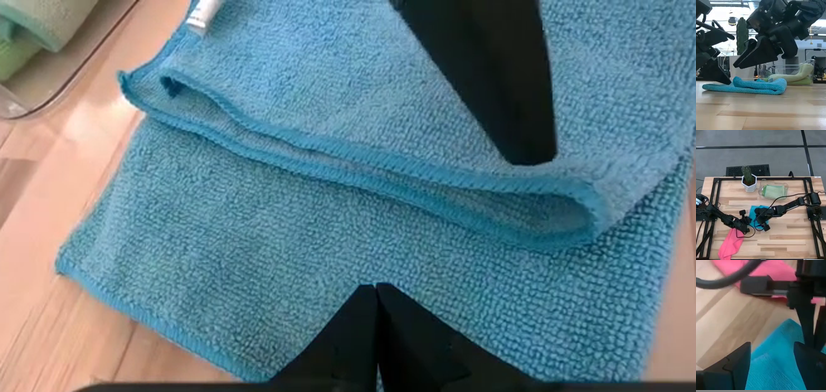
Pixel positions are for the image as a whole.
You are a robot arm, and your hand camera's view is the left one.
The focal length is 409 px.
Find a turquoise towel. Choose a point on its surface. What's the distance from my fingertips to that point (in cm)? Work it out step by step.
Where the fingertips would meet: at (372, 302), depth ≈ 11.0 cm
Turquoise towel: at (344, 164), depth ≈ 13.9 cm
Forward = object depth − fingertip depth = 13.9 − 11.0 = 2.9 cm
Right of the fingertips ≈ -0.7 cm
Down from the fingertips ≈ -4.2 cm
Straight-line distance = √(forward² + right² + down²) = √(2.9² + (-0.7)² + (-4.2)²) = 5.2 cm
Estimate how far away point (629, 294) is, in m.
0.104
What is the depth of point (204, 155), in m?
0.161
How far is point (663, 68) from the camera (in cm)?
12.5
